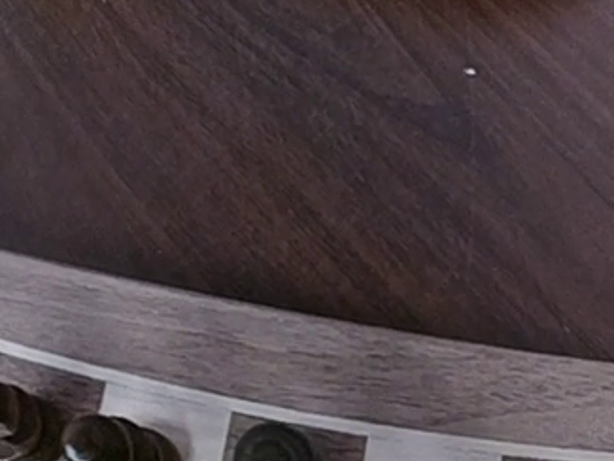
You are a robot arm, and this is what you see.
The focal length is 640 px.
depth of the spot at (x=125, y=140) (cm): 20.0
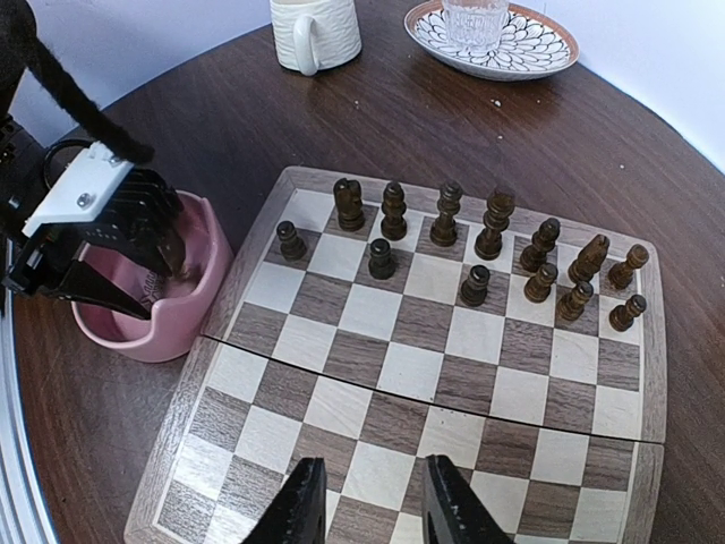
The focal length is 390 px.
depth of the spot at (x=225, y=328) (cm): 22.0
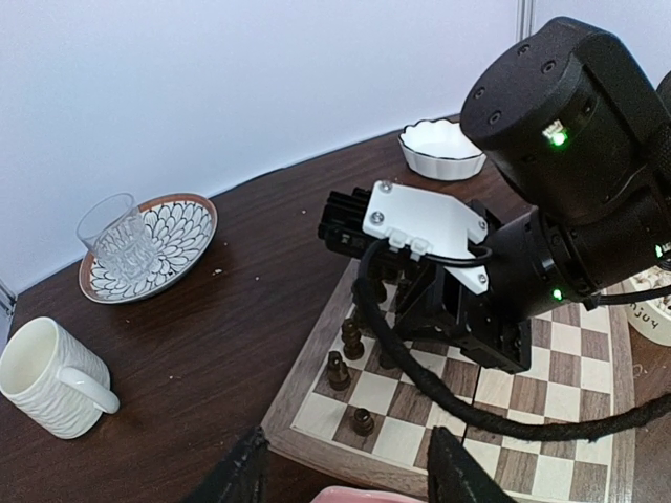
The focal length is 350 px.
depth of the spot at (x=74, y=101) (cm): 35.5
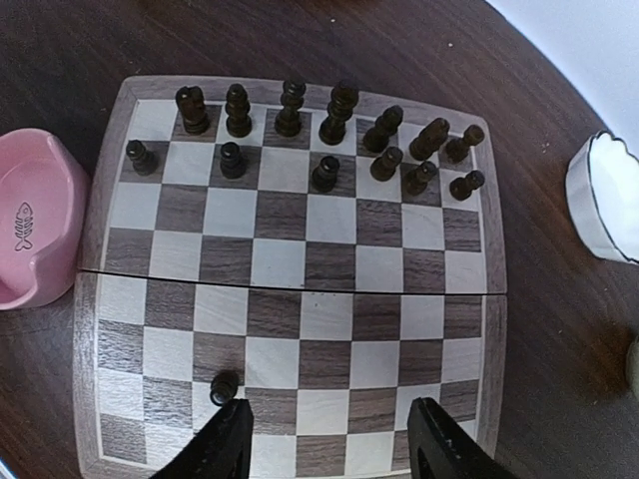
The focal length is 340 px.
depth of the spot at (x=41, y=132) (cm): 16.9
